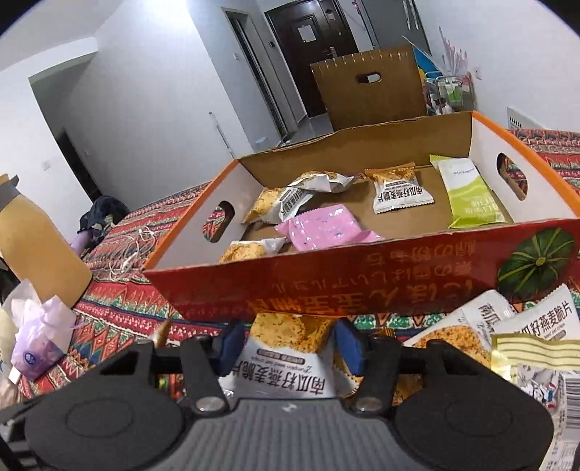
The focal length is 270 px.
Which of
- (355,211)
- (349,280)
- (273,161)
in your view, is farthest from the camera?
(273,161)

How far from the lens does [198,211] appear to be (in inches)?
10.61

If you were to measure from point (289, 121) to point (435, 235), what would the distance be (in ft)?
13.119

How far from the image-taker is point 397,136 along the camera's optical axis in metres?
0.275

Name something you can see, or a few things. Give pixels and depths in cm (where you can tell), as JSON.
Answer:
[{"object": "tan thermos jug", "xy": [32, 246]}, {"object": "cardboard tray box", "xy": [362, 286], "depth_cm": 14.9}]

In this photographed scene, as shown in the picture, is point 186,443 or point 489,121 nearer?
point 186,443

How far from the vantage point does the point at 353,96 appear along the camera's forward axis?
0.822m

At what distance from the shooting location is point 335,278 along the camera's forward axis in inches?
5.83

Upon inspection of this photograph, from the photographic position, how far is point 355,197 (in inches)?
11.59

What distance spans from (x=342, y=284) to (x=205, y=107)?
2771mm

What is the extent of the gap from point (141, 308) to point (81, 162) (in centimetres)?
455.4

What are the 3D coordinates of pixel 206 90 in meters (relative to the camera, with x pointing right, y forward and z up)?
(-0.818, 2.136, 1.656)

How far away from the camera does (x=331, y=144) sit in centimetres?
30.5

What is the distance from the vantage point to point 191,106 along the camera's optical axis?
2.281m

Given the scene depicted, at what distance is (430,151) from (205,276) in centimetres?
28.5

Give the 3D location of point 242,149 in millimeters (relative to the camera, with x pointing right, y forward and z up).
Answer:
(-497, 2561, 1144)

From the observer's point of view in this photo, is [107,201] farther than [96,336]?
Yes

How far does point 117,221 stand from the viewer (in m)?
1.956
